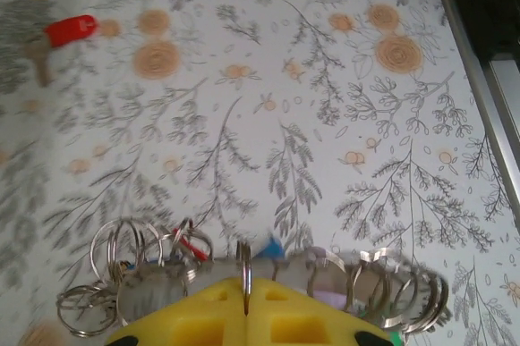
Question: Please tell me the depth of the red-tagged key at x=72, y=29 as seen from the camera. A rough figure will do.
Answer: 11 inches

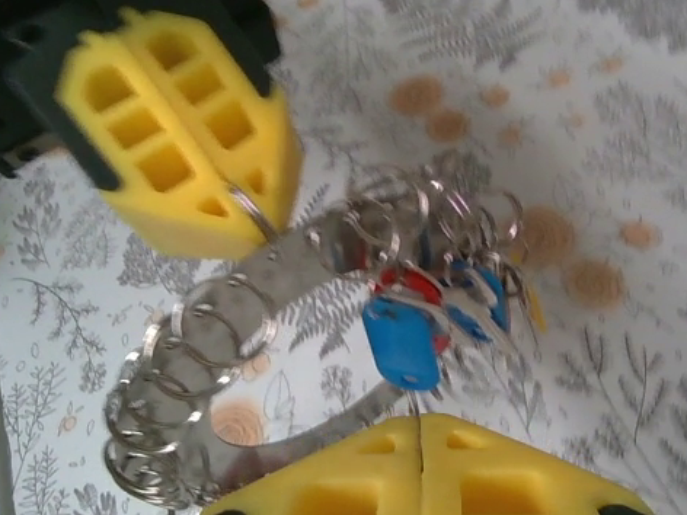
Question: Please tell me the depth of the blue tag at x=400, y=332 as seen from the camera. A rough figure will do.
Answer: 7 inches

